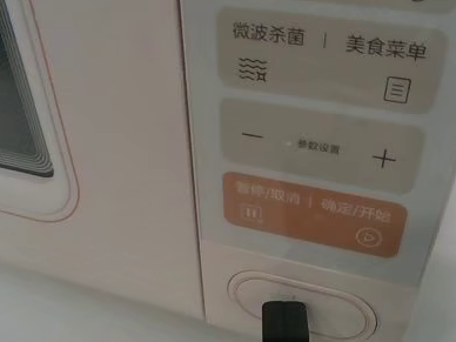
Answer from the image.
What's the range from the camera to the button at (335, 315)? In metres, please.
0.171 m
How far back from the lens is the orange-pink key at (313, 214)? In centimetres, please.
14.8 cm
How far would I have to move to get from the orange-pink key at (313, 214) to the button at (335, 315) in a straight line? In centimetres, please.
4.8 cm
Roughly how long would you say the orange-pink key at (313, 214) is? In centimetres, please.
5.9 cm
